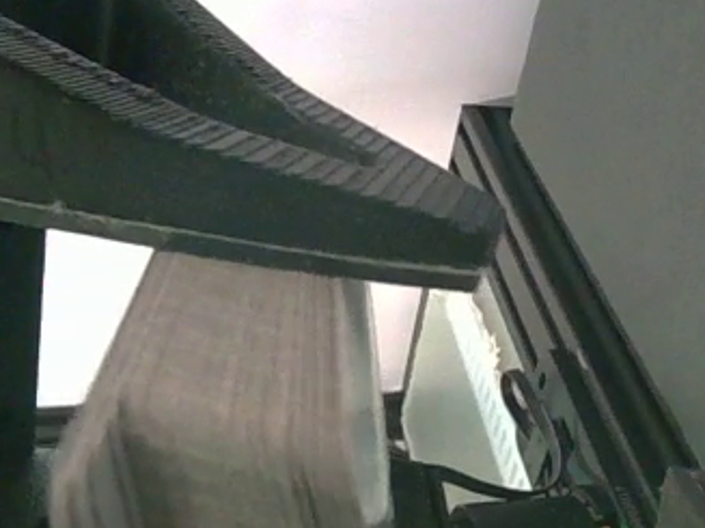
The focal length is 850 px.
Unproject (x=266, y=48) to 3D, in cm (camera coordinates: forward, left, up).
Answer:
(52.9, 5.4, 13.6)

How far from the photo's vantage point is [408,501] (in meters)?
0.320

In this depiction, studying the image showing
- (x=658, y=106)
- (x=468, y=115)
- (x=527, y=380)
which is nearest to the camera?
(x=658, y=106)

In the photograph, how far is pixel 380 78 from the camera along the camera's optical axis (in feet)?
1.807

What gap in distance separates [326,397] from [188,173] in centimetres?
2.5

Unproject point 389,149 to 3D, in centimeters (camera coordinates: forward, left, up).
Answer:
(9.4, -0.4, 1.3)

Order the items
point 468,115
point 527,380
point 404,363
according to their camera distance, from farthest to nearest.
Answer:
point 404,363 → point 468,115 → point 527,380

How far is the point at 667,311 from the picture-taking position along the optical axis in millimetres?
318

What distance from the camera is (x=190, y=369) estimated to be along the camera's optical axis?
0.212 ft

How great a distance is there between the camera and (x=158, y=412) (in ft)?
0.197

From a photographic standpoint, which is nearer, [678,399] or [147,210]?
[147,210]

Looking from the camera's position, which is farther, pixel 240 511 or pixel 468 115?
pixel 468 115

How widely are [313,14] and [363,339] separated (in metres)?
0.474

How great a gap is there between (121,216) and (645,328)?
0.970ft

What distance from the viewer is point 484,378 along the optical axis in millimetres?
525

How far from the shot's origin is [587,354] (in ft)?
1.200

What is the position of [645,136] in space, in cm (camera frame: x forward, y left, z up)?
(33.2, -11.9, 5.1)

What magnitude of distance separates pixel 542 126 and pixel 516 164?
0.047 m

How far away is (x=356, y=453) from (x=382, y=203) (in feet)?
0.083

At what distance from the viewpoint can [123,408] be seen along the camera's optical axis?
0.060 metres

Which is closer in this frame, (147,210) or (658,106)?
(147,210)

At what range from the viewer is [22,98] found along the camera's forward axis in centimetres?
7.2

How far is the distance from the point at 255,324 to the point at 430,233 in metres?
0.019
